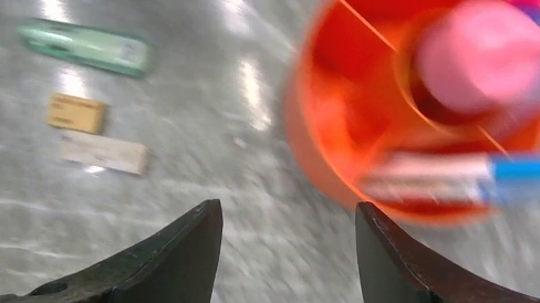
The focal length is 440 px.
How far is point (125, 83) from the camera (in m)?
0.304
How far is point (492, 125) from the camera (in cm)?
25.9
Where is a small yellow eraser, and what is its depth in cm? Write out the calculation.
Location: (78, 114)
Opposite edges: (73, 130), (79, 97)
Size in pixels = sqrt((79 - 73)^2 + (130 - 97)^2) = 34 px
True size ≈ 2.2 cm
Distance from the camera = focal length * true size / size in pixels = 440 * 2.2 / 34 = 28.5 cm
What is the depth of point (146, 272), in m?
0.086
